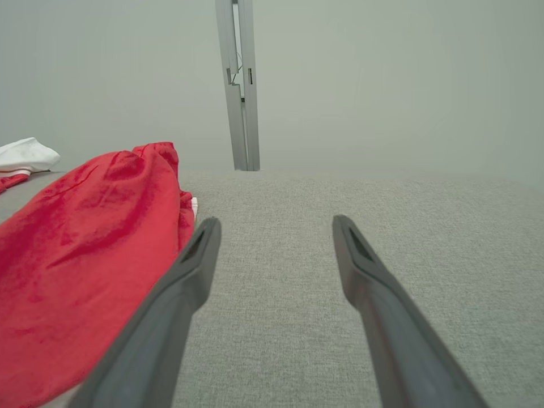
shallower of the garment located at (73, 237) and the surface at (390, 344):
the surface at (390, 344)
shallower of the surface at (338, 328) and the surface at (422, 61):
the surface at (338, 328)
shallower of the surface at (36, 39) and the surface at (229, 290):
the surface at (229, 290)
shallower of the surface at (430, 167) and the surface at (403, 249):
the surface at (403, 249)
distance between the garment located at (73, 237) and the surface at (229, 290):
141 mm
